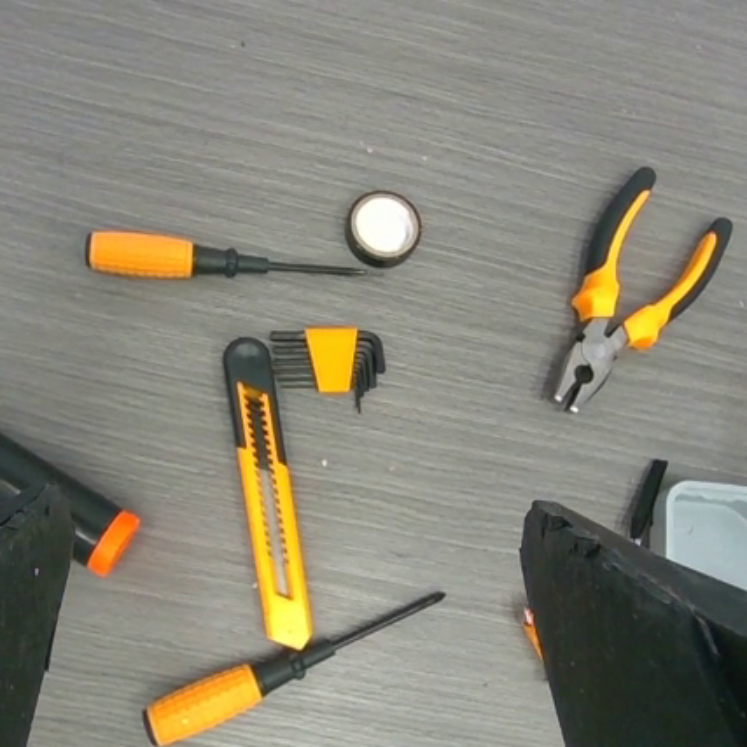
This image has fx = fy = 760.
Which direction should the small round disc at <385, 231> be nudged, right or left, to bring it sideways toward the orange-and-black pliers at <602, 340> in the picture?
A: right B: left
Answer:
A: right
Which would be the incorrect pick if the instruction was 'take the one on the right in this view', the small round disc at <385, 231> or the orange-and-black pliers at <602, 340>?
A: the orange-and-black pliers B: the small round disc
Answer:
B: the small round disc
